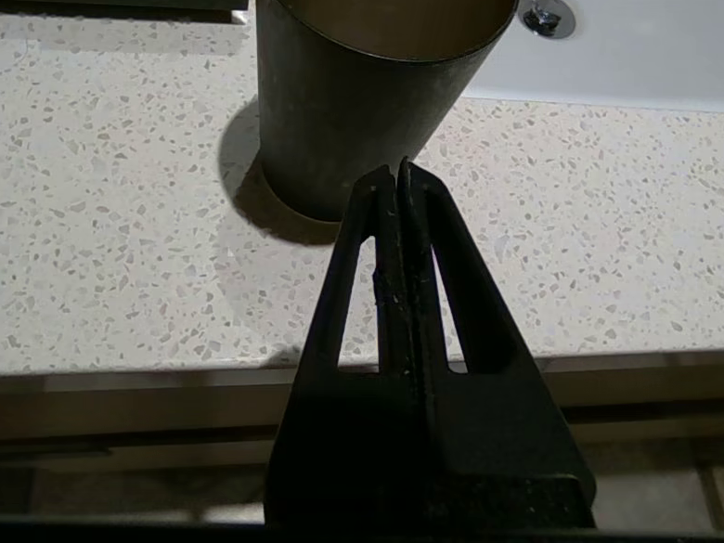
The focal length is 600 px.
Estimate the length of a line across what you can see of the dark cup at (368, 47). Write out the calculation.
Physical span ≈ 6.7 cm
Endpoints: (257, 47), (490, 47)
Apparent span = 490 - 257 = 233 px
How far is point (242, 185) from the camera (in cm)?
25.5
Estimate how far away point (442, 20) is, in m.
0.208
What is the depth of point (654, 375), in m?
0.286
